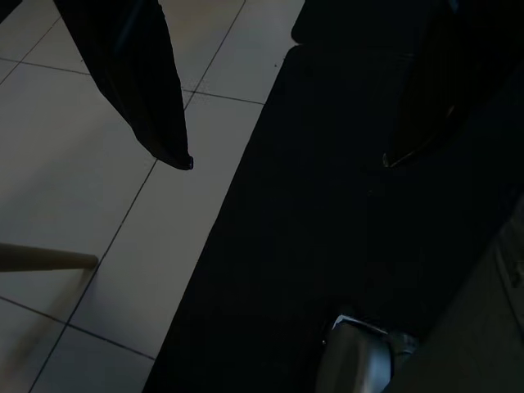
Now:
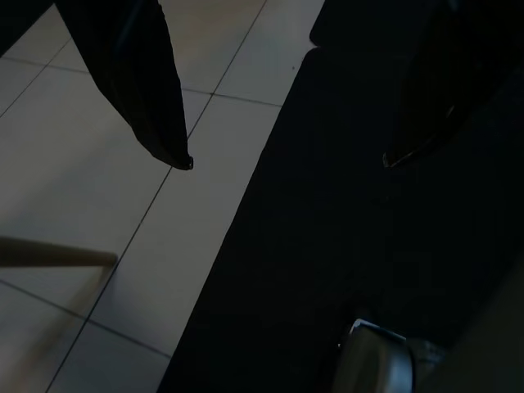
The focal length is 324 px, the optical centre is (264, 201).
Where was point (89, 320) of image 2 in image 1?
[69, 324]
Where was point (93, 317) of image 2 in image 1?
[73, 321]
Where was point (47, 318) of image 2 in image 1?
[25, 323]
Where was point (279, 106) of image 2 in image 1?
[261, 103]
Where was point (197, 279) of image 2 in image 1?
[181, 279]
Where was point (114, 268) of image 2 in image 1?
[94, 271]
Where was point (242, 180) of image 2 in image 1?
[225, 179]
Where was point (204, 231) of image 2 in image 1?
[187, 230]
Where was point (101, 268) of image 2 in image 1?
[81, 271]
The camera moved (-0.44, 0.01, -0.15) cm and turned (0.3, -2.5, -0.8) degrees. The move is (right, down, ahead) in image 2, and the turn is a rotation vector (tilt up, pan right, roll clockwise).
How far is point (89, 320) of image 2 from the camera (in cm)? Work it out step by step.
Same point in image 1: (69, 324)
Lens distortion: small
Corrected for the turn = (69, 324) rotated by (-0.3, 2.5, 0.8) degrees = (86, 320)
Parallax in x = 86 − 89 = -3 px, too small to triangulate
Estimated depth ≈ 54.3 cm
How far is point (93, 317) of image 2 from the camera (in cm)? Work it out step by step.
Same point in image 1: (73, 321)
Lens distortion: small
Corrected for the turn = (73, 321) rotated by (-0.3, 2.5, 0.8) degrees = (90, 317)
Parallax in x = 90 − 93 = -3 px, too small to triangulate
Estimated depth ≈ 54.5 cm
